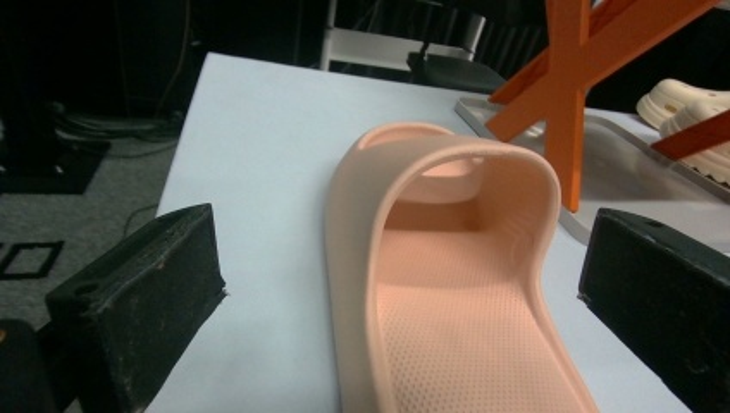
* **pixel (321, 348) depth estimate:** 161 millimetres
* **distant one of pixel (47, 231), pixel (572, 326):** pixel (47, 231)
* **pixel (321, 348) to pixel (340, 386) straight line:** 19 millimetres
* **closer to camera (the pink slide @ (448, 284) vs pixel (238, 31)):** the pink slide @ (448, 284)
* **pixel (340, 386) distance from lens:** 147 millimetres
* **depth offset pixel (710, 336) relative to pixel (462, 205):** -175 millimetres
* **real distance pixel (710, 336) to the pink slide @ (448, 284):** 138 millimetres
